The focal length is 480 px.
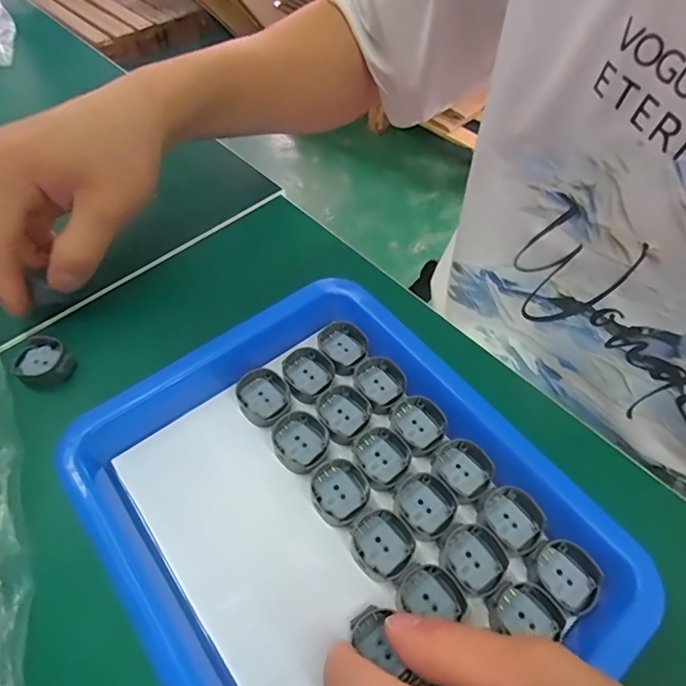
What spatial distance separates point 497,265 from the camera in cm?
27.6

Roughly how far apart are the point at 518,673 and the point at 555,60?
0.235m

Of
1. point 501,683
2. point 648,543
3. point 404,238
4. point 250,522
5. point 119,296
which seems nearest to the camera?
point 501,683

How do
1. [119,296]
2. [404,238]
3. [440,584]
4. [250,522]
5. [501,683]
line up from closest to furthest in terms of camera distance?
1. [501,683]
2. [440,584]
3. [250,522]
4. [119,296]
5. [404,238]

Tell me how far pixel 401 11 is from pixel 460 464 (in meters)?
0.277

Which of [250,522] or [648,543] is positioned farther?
[648,543]

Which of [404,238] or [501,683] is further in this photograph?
[404,238]

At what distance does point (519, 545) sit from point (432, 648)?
7.1 cm

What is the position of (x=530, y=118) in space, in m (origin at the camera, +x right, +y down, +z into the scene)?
(0.090, -0.108, 0.229)

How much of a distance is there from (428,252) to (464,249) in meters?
1.105

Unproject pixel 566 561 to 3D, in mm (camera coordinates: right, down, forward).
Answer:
(97, 95, 208)

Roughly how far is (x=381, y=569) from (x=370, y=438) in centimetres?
6.0

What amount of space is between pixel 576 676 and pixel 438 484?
0.306 ft

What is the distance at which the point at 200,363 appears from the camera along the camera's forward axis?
243 mm

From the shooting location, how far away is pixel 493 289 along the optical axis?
0.929 feet

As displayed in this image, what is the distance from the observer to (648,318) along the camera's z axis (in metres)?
0.221

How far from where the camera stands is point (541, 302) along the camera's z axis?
0.269 m

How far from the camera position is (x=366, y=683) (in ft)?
0.485

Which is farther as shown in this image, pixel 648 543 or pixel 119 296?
pixel 119 296

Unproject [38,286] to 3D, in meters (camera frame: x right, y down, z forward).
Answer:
(-0.168, -0.031, 0.263)

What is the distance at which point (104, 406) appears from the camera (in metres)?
0.224

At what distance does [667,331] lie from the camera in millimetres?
216

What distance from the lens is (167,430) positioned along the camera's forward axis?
0.243 m
